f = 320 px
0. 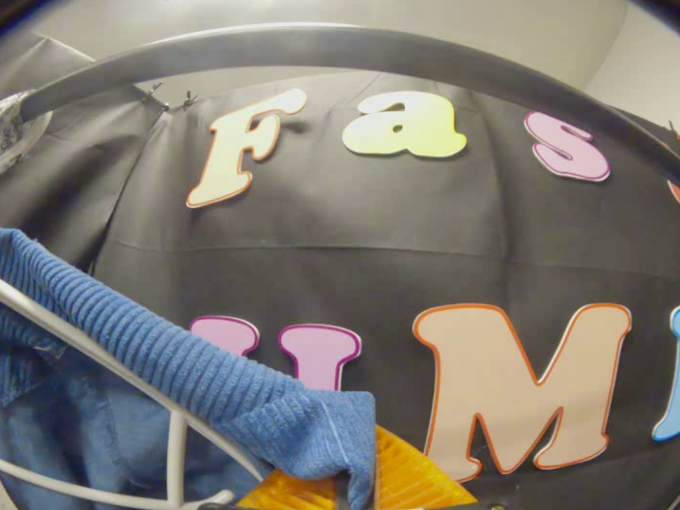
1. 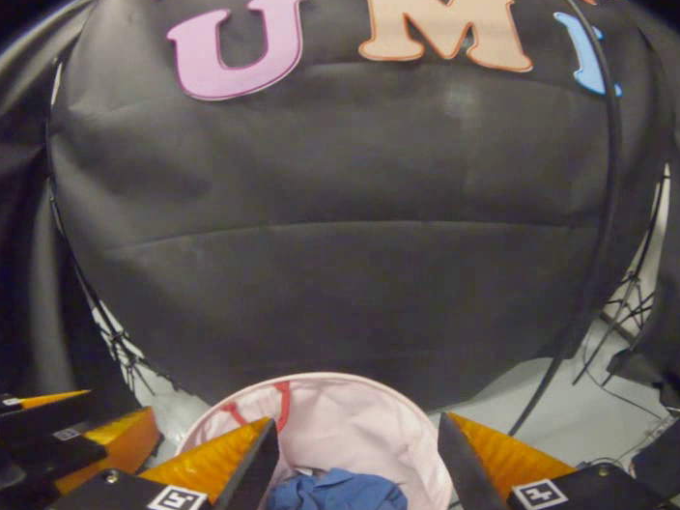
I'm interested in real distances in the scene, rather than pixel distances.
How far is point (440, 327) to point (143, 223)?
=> about 70.4 cm
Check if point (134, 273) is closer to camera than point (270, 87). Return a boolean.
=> false
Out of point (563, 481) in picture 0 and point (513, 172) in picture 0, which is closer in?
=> point (563, 481) in picture 0
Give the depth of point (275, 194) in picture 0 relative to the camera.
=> about 54.8 cm
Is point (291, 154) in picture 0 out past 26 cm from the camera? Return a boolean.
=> true
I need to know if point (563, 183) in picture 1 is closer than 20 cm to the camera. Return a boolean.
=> false
